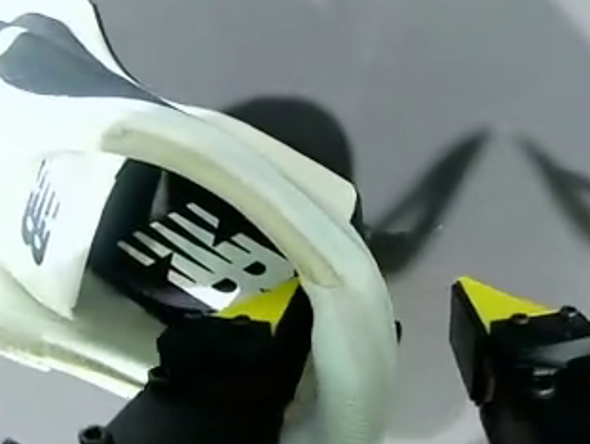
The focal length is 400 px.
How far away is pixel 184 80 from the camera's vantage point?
16.8cm

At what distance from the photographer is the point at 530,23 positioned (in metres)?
0.17

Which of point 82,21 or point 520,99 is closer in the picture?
point 82,21

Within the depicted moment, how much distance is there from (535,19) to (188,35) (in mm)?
181

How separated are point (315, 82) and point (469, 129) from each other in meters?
0.08

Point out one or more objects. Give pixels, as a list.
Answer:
- dark insole (192, 251)
- sneaker (48, 175)

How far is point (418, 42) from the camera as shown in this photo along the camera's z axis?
168mm

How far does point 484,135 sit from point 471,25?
0.187ft

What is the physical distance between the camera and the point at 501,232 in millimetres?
194

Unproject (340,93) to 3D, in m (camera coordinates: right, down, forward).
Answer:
(0.020, -0.057, 0.173)

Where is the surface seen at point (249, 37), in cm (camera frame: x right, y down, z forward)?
(-2.3, -8.0, 16.5)

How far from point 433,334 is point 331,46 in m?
0.16

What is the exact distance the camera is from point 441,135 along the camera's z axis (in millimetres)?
180

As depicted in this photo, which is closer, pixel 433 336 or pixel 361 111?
pixel 361 111

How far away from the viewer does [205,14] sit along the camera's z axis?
0.528 feet

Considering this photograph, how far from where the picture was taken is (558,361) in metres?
0.07

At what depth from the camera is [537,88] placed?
176mm
